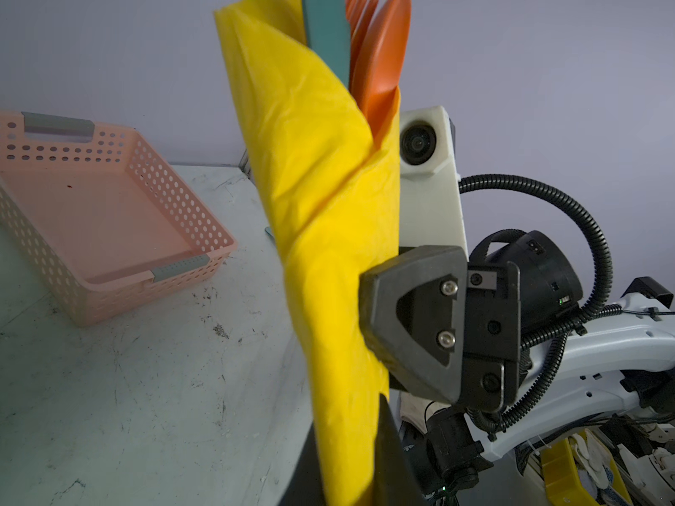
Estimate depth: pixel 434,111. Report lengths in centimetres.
14.6 centimetres
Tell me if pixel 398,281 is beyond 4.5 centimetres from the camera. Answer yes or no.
yes
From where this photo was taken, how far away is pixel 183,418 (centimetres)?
35.2 centimetres
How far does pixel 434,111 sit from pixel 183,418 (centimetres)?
40.1 centimetres
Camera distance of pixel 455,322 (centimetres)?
12.3 centimetres
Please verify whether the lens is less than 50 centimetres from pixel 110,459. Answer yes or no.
yes
